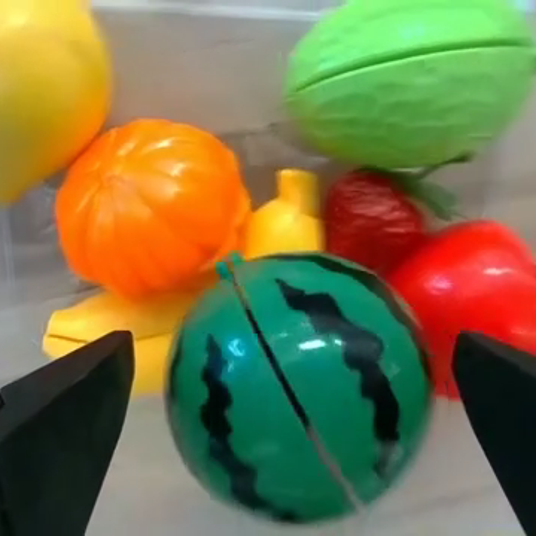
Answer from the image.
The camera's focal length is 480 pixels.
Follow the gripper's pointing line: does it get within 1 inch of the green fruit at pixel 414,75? Nope.
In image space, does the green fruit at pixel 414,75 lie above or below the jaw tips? Above.
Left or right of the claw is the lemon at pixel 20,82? Left.
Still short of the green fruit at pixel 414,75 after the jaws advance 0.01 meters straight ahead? Yep.
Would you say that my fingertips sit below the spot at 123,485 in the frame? Nope.
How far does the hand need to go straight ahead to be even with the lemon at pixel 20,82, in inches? Roughly 1.0 inches.
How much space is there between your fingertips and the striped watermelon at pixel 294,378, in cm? Roughly 1.6 centimeters.
